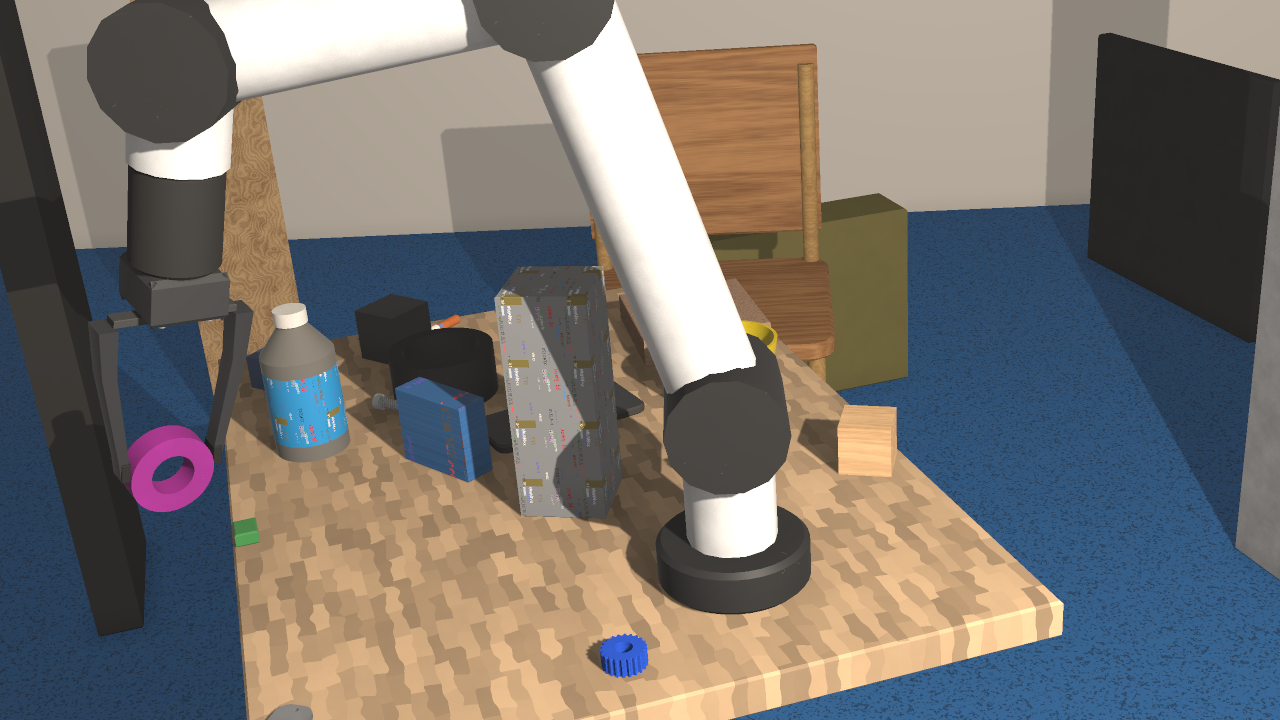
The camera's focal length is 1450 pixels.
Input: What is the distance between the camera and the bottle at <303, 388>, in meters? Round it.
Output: Approximately 1.3 m.
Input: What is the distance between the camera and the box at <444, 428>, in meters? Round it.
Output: Approximately 1.3 m.
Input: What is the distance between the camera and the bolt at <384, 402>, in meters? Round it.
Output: Approximately 1.4 m.
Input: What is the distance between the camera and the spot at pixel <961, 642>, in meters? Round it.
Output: Approximately 1.0 m.
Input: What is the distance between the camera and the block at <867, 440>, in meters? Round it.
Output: Approximately 1.2 m.
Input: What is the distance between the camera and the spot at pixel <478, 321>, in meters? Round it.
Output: Approximately 1.6 m.
